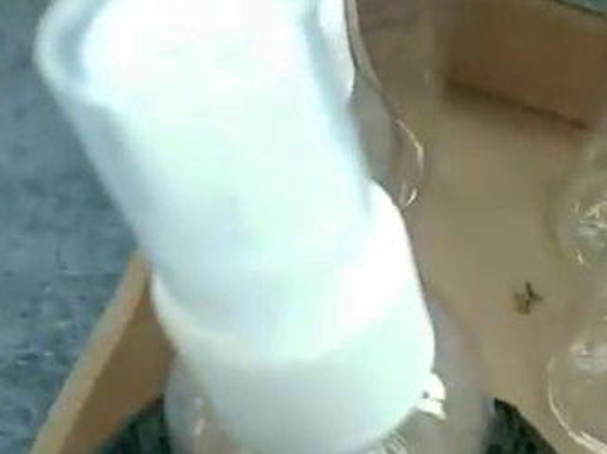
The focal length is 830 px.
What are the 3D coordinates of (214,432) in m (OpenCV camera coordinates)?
(-0.011, 0.024, 0.098)

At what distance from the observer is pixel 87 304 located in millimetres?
222

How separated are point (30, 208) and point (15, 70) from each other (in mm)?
48

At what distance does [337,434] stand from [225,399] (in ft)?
0.041

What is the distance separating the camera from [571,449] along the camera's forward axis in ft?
0.642

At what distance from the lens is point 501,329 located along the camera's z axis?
0.691ft

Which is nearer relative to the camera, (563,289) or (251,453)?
(251,453)

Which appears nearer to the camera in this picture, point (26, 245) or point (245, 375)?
point (245, 375)

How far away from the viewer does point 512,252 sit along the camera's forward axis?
220mm

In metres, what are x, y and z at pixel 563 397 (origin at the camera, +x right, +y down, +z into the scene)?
(0.062, 0.041, 0.192)

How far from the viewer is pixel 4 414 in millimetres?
209

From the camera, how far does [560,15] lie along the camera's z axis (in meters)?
0.207

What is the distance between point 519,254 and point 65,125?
13.5 centimetres

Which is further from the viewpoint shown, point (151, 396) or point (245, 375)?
point (151, 396)

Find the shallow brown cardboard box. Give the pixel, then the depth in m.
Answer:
(85,385), 0.170 m

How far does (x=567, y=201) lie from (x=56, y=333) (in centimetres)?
13.9

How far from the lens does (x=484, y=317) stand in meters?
0.212

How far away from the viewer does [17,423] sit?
208mm
